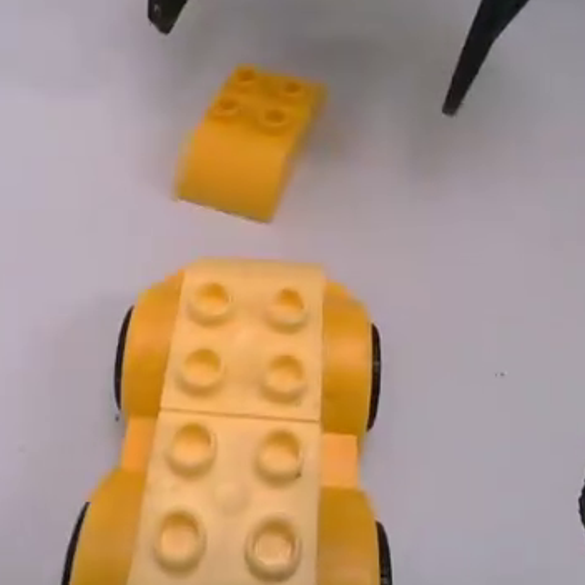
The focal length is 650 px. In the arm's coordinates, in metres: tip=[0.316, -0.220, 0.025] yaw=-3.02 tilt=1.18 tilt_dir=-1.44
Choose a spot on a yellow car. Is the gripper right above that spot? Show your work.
Yellow car: pixel (238, 411)
Going straight down, the gripper lands at: (277, 529)
Offset right in the image ≈ -0.008 m
Offset up in the image ≈ 0.022 m
Image right, in the arm's axes = (cos(yaw), sin(yaw)) = (cos(-3.02), sin(-3.02)) = (-0.993, -0.121)
Image up, in the arm's axes = (-sin(yaw), cos(yaw)) = (0.121, -0.993)
Move = offset right × image right + offset up × image up = -0.008 × (-0.993, -0.121) + 0.022 × (0.121, -0.993) = (0.011, -0.021) m
Target = tip + move = (0.316, -0.220) + (0.011, -0.021) = (0.327, -0.241) m
Length of the move = √(0.011² + (-0.021)²) = 0.024 m
Lined up (within 0.02 m)? 0.024 ≥ 0.02, so no
